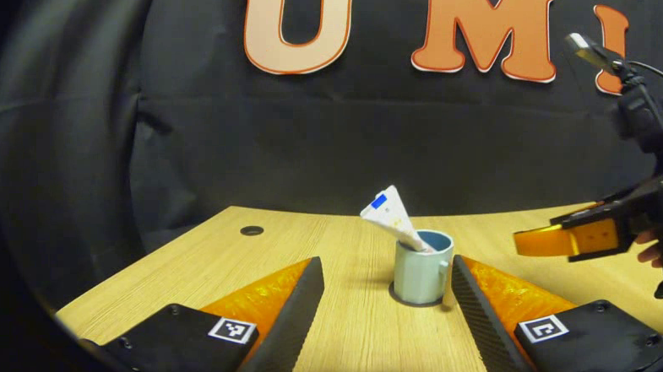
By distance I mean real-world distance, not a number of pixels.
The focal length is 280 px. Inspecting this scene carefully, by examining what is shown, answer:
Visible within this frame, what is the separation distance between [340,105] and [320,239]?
0.34m

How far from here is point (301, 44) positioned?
1.720ft

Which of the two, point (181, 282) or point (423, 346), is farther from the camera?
point (181, 282)

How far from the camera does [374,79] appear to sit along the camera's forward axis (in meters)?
0.52

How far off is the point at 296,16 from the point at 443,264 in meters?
0.63

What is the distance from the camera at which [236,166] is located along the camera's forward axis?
70.2cm

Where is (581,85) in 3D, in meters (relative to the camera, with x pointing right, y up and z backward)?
(0.585, 0.250, -0.390)

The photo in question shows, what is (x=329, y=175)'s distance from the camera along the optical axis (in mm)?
643

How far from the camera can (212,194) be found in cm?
76.5

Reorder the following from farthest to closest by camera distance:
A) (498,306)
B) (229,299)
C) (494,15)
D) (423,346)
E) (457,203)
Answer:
1. (457,203)
2. (494,15)
3. (423,346)
4. (229,299)
5. (498,306)

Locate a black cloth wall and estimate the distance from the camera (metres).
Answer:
[371,122], 0.565 metres

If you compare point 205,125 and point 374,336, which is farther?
point 205,125

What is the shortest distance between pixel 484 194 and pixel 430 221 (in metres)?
0.15

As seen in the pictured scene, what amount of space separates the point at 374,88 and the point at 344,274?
16.79 inches

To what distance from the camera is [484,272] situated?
11.5 centimetres

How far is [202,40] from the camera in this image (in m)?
0.58

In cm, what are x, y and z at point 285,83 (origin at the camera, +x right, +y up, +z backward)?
(-11.6, 26.2, -57.6)

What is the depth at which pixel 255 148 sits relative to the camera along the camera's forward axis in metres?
0.66
